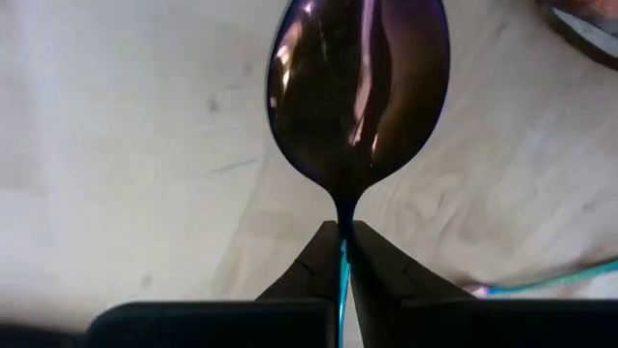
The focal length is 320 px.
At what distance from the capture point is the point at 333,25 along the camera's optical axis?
0.092 metres

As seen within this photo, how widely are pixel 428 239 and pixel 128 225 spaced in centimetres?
15.9

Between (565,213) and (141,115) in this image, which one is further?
(565,213)

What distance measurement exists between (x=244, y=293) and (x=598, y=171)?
0.652 ft

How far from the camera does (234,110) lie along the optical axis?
0.126 metres

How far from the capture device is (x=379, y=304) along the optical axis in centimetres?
6.7

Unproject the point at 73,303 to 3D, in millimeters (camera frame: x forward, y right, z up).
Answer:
(201, -152, -84)

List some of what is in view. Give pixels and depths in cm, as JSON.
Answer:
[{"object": "purple spoon", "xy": [359, 91], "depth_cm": 9.6}]

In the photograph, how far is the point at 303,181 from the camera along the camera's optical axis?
0.147 meters

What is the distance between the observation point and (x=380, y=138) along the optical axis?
0.326 feet

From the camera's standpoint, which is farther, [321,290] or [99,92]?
[99,92]

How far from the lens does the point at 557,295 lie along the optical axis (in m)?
0.204

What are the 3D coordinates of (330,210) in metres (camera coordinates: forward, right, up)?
(0.158, 0.011, -0.019)

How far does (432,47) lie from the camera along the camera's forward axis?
9.7 centimetres

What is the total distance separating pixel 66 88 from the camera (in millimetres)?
120

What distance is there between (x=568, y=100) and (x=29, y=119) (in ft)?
0.715

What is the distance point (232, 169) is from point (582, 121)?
15.2cm

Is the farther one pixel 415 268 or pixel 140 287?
pixel 140 287
